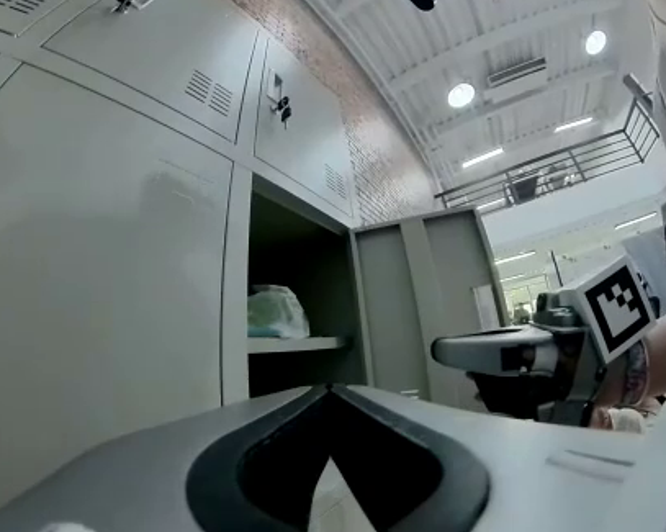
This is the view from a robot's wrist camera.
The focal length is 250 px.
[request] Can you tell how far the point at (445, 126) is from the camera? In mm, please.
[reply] 4217 millimeters
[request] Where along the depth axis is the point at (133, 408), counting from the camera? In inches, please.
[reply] 5.3 inches
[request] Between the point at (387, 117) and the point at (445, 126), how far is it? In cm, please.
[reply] 185.7 centimeters
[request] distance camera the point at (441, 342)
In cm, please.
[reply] 21.4 centimeters
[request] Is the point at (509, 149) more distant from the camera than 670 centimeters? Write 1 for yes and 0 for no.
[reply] 0
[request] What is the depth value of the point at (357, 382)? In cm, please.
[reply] 42.9 centimeters
